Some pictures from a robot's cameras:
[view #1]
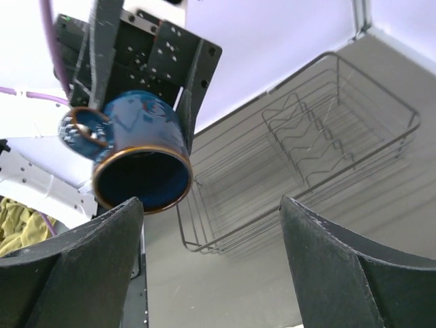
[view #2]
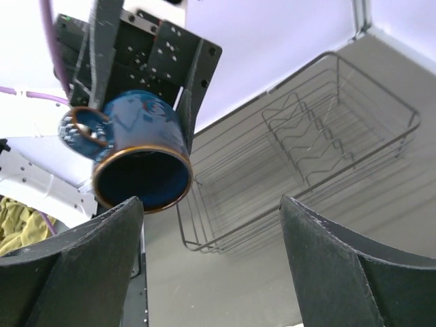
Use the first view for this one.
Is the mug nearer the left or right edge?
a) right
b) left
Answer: b
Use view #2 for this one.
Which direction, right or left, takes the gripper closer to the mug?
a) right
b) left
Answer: b
